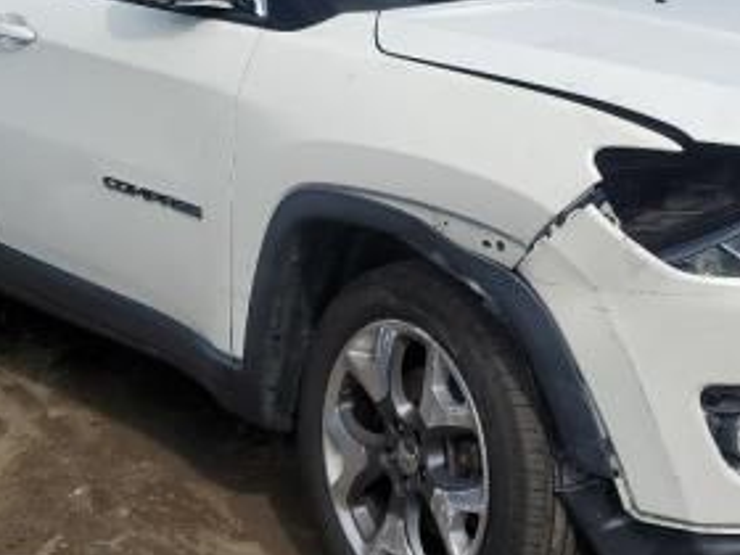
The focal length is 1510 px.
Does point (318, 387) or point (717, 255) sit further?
point (318, 387)

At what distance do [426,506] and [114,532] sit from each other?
1.07 m

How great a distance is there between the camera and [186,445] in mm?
4415

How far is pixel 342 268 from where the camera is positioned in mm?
3318

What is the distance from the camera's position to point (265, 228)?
3302mm

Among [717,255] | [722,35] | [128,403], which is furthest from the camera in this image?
[128,403]

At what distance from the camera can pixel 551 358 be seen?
8.92ft

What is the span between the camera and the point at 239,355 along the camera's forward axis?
3.50 m

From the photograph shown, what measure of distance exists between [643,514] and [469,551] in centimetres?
43

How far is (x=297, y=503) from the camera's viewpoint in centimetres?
400

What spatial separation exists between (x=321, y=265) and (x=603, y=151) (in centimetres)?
86

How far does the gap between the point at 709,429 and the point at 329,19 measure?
1.23m

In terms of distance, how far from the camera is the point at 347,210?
121 inches

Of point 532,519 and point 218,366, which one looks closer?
point 532,519

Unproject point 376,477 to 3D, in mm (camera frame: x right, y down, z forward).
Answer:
(15, 427, 3274)

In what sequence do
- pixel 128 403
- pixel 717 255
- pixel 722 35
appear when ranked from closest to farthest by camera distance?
1. pixel 717 255
2. pixel 722 35
3. pixel 128 403

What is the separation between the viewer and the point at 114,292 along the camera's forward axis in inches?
153

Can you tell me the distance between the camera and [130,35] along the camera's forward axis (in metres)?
3.66

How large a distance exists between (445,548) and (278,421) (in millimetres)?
560

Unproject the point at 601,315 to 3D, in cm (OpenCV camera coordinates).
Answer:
(41, 7, 264)

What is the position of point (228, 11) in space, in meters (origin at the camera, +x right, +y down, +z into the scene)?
(-0.32, -0.60, 3.42)

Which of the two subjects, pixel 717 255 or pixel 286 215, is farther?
pixel 286 215

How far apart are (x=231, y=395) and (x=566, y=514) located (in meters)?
0.99
